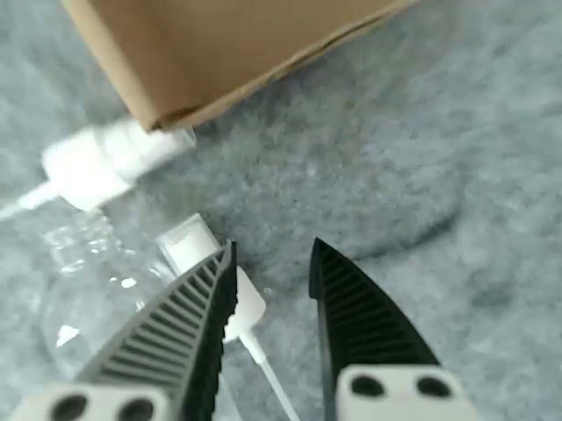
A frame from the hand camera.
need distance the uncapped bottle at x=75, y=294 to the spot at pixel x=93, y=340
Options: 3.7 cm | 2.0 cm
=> 2.0 cm
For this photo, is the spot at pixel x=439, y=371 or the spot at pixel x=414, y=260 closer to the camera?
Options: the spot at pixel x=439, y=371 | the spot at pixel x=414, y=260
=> the spot at pixel x=439, y=371
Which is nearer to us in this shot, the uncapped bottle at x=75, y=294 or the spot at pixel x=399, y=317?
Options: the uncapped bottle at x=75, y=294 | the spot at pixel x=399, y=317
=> the spot at pixel x=399, y=317
